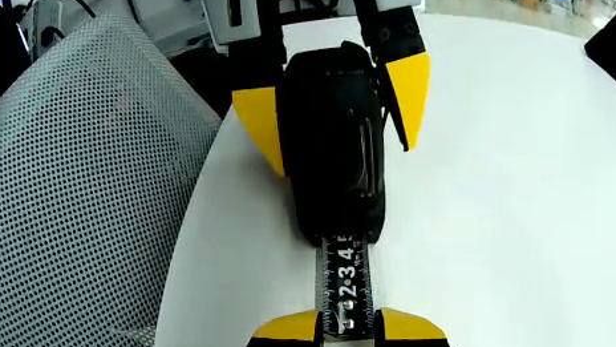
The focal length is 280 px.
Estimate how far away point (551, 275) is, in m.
0.126
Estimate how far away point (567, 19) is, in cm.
266.4
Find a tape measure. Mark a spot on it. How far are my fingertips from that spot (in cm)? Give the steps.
Where the fingertips would meet: pixel (357, 298), depth ~ 12.5 cm
Tape measure: pixel (344, 291), depth ~ 12.4 cm
Ahead = object depth - fingertip depth = 12.4 - 12.5 = -0.1 cm
Right of the fingertips ~ -0.6 cm
Down from the fingertips ~ -0.4 cm
Distance = sqrt(ahead**2 + right**2 + down**2) = sqrt((-0.1)**2 + (-0.6)**2 + (-0.4)**2) = 0.7 cm
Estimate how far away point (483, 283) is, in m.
0.132
